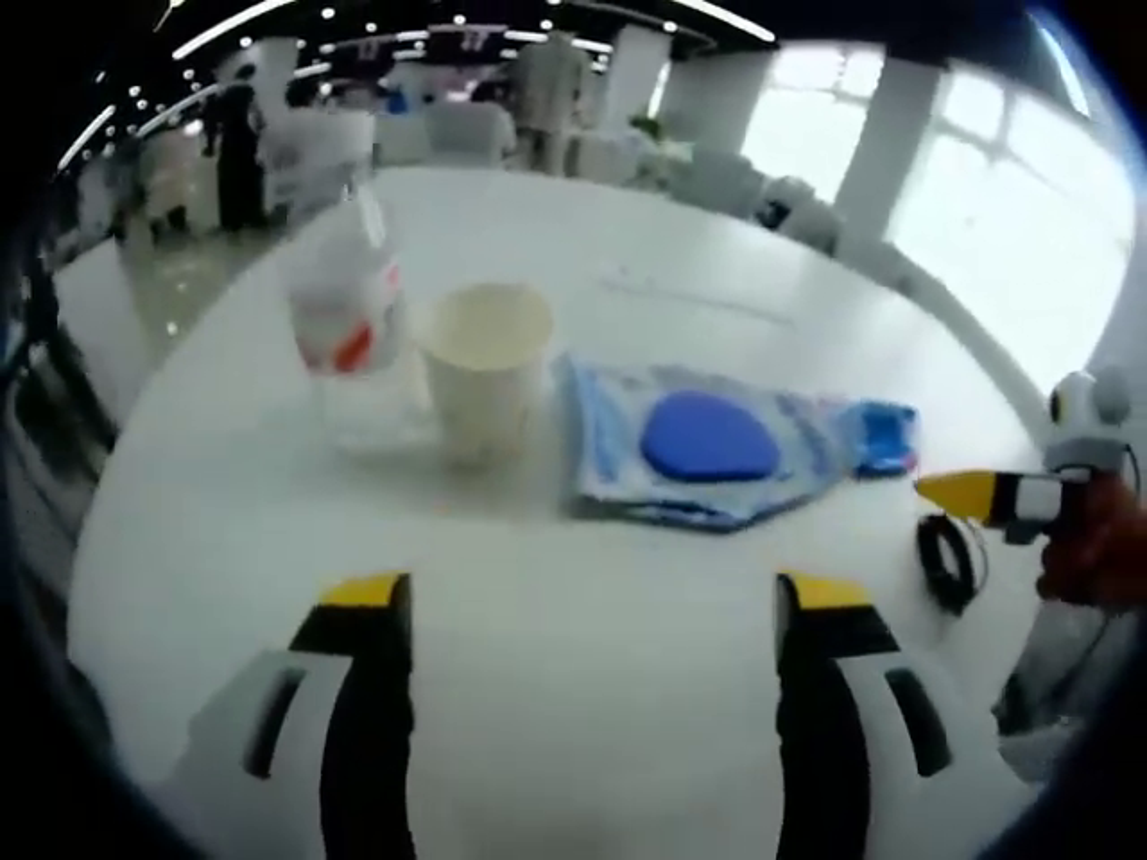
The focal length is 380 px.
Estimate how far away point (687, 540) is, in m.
0.207
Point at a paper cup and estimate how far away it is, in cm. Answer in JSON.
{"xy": [482, 368], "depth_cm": 16.2}
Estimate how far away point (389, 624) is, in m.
0.076
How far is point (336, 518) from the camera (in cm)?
16.5
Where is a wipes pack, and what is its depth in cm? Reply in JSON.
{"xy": [710, 439], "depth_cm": 25.0}
